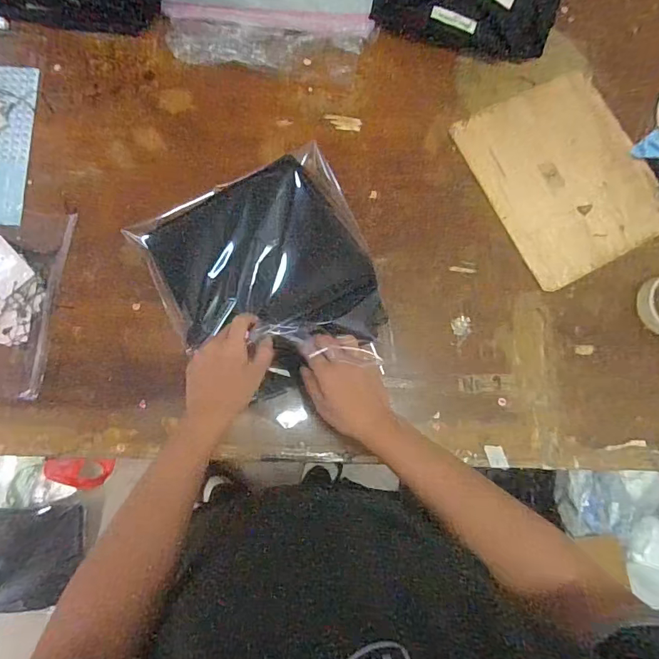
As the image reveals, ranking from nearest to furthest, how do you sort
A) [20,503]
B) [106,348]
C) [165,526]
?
1. [165,526]
2. [106,348]
3. [20,503]

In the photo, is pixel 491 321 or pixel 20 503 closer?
pixel 491 321

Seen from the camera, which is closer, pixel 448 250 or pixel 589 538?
pixel 448 250

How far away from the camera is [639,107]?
75.9cm

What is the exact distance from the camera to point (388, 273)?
0.662m

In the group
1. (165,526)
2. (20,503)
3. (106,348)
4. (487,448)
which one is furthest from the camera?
(20,503)

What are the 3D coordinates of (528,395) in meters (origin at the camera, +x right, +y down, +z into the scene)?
(0.270, 0.090, 0.668)

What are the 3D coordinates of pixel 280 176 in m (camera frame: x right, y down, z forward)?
(-0.069, -0.207, 0.620)

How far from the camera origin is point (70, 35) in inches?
24.57

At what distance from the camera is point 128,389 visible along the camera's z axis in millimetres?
581

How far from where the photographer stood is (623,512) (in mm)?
1157

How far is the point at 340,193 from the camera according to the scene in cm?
61.5

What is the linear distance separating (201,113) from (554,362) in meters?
0.608

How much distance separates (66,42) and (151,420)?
0.545m

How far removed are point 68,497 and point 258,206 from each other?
3.353 ft

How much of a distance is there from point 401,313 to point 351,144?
0.855ft

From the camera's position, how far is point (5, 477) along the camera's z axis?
3.514 ft

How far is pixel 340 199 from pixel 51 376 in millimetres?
433

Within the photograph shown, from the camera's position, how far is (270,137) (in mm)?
663

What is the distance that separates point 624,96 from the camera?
0.759m

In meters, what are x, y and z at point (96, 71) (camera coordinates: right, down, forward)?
(-0.335, -0.369, 0.630)

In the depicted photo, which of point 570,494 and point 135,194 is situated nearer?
point 135,194

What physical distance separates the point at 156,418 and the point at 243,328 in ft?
0.564
